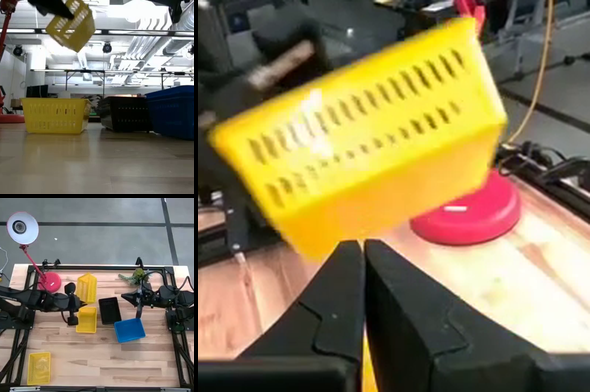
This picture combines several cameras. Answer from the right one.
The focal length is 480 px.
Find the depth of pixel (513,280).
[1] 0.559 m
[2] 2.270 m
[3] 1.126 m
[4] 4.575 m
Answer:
1
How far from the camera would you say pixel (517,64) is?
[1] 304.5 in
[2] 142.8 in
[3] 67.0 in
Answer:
2
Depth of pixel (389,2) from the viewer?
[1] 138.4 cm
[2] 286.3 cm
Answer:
2
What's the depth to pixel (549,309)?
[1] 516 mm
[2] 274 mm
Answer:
1
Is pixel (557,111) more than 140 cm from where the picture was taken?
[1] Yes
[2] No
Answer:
1
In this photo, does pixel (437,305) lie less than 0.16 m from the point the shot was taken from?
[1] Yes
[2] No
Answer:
1
